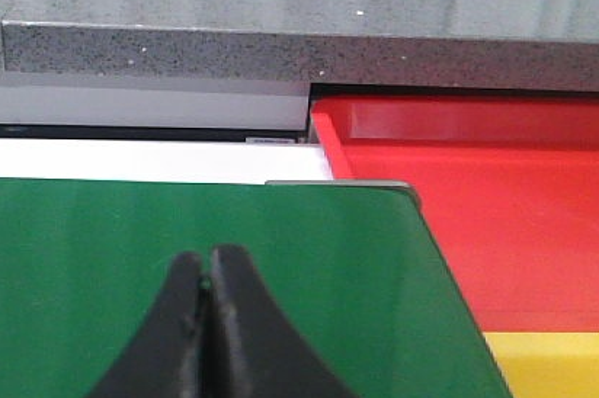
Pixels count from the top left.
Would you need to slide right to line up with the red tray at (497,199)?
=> Yes
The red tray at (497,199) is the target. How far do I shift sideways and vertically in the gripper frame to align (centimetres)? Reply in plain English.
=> To center the red tray at (497,199) on the tool axis, the gripper moves 19.1 centimetres right and 15.4 centimetres down.
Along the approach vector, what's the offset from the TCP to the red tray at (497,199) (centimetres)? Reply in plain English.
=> Depth-wise, along the approach, the red tray at (497,199) lies in front of the fingers by 33.1 centimetres.
